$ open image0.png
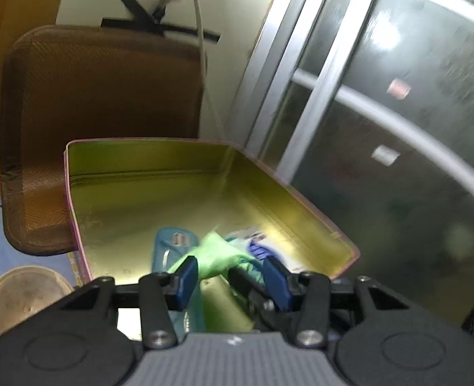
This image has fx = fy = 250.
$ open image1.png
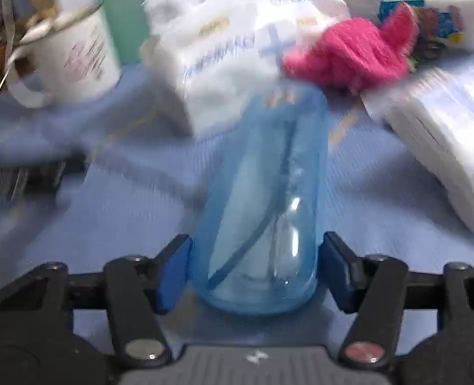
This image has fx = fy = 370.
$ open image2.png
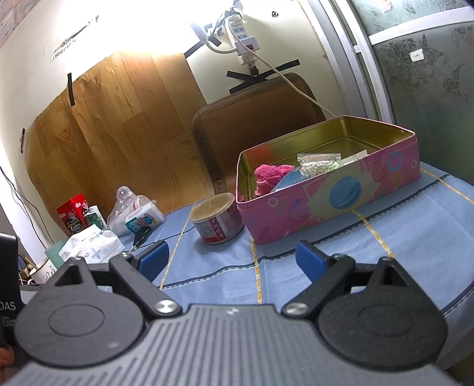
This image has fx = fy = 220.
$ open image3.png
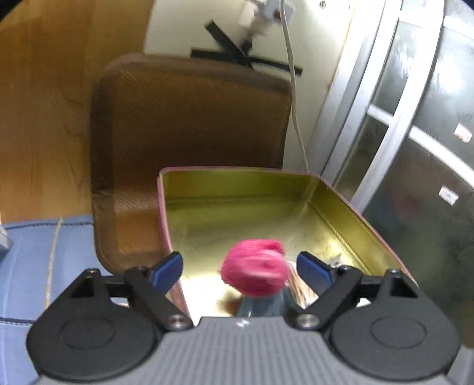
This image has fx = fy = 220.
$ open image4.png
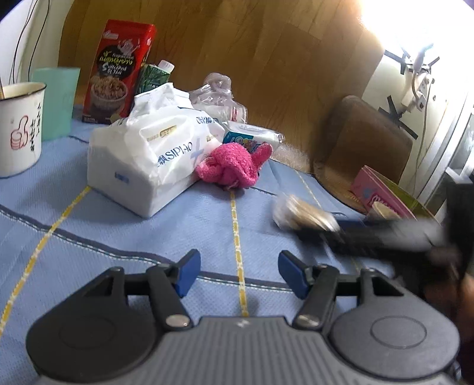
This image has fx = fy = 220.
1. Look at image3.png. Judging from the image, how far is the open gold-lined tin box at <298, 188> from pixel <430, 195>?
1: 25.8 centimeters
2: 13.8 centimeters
1
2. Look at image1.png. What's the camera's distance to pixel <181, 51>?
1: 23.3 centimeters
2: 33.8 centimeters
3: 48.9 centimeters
1
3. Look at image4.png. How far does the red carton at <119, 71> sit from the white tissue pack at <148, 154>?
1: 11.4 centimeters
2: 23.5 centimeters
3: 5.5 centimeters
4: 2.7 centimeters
2
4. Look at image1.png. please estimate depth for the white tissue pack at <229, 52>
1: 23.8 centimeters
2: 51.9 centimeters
1
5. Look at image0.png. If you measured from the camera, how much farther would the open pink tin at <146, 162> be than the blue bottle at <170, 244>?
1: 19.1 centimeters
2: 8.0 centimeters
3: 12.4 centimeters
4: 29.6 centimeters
3
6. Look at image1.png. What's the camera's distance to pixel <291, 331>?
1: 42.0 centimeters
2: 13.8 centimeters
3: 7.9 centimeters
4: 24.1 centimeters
2
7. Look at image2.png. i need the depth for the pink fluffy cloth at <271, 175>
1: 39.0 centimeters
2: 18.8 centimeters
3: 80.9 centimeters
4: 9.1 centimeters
1
